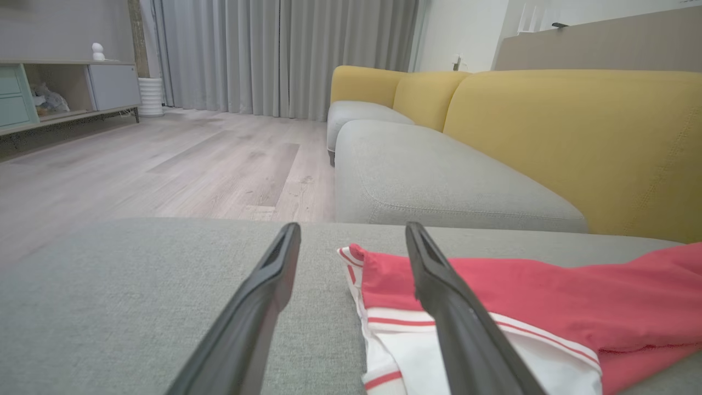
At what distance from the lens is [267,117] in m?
3.299

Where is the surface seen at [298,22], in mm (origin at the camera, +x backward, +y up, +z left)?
(-3006, 2134, 605)

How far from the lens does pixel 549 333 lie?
7.47 inches

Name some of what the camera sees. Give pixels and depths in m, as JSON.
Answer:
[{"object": "garment", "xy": [548, 297], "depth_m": 0.223}, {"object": "grey seat", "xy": [439, 181], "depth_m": 0.618}]

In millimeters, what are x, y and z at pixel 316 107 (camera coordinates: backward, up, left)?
(-3411, 1299, 439)

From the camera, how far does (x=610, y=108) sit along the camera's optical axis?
62.7 cm

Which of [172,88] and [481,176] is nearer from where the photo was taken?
[481,176]

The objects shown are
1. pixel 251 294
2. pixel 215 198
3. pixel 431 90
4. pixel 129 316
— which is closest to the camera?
pixel 251 294

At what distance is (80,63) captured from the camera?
1.655 metres

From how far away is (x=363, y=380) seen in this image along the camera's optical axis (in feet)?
0.517

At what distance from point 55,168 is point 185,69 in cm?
233.4

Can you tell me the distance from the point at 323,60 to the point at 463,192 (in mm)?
3191

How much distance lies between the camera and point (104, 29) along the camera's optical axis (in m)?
2.194

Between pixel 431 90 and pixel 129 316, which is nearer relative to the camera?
pixel 129 316

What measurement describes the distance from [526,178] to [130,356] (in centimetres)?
92.9

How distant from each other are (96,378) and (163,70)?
3.954 metres

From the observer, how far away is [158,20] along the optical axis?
2.846 metres

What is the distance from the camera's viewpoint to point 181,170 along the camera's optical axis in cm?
143.8
